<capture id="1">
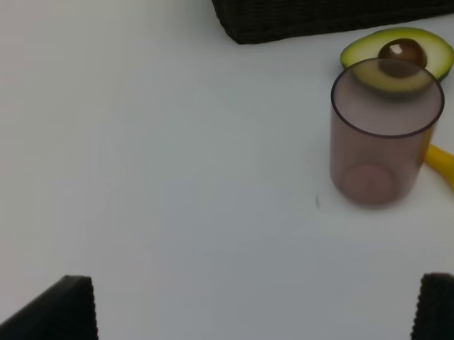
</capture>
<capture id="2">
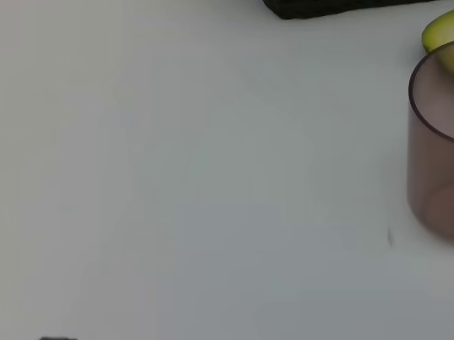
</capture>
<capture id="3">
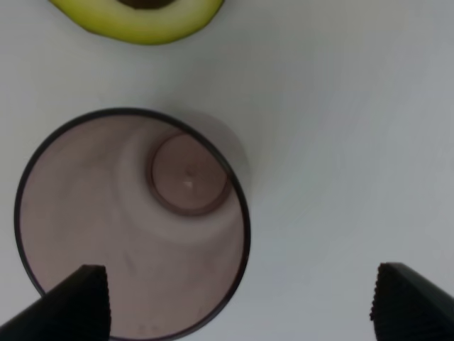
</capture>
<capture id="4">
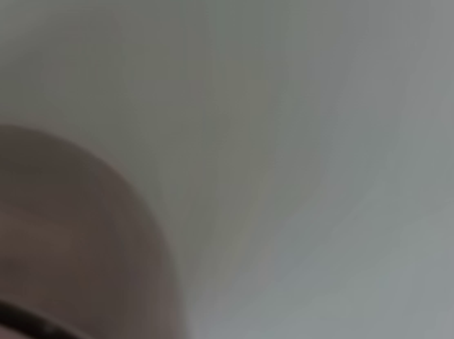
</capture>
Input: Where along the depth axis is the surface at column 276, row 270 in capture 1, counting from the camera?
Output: Its depth is about 0.349 m.
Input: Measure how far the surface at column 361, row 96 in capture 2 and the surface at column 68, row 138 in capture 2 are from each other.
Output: 0.182 m
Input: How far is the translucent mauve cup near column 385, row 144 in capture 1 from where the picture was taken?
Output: Roughly 0.301 m.
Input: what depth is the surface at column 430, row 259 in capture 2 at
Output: The surface at column 430, row 259 in capture 2 sits about 0.361 m away.
